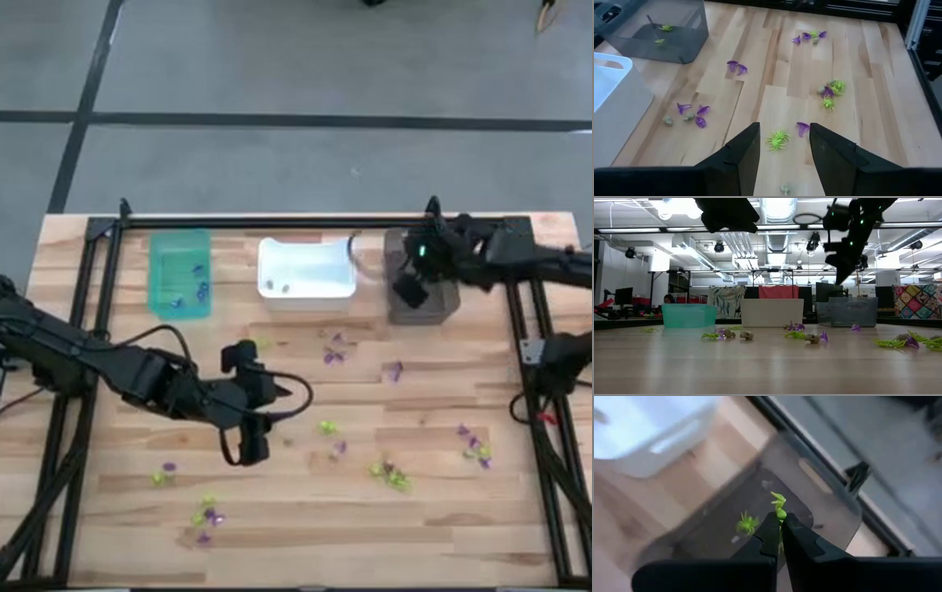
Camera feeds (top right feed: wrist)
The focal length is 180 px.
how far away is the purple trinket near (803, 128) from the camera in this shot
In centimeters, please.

Roughly 30.3 centimeters

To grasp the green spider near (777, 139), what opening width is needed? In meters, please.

Roughly 0.038 meters

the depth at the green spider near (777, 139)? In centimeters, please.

Roughly 28.5 centimeters

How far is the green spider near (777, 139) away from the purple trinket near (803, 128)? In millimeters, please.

Roughly 51 millimeters

